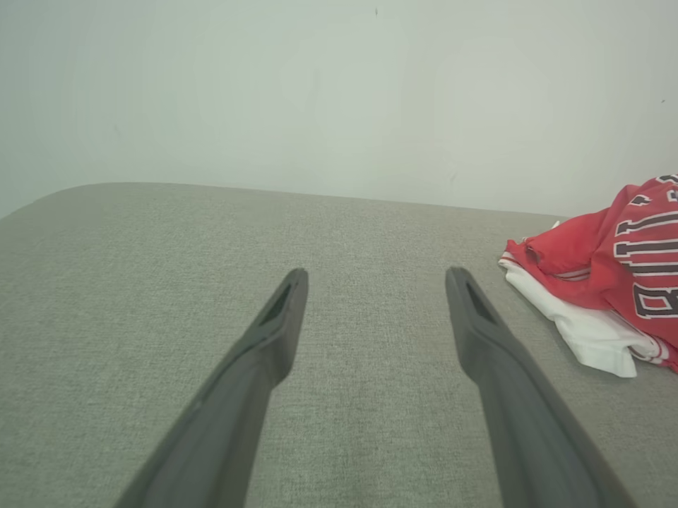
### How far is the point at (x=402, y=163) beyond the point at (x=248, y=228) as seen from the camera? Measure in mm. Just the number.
281

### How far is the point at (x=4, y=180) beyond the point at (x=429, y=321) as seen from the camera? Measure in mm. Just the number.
393

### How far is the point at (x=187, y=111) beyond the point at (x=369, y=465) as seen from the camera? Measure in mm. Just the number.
430

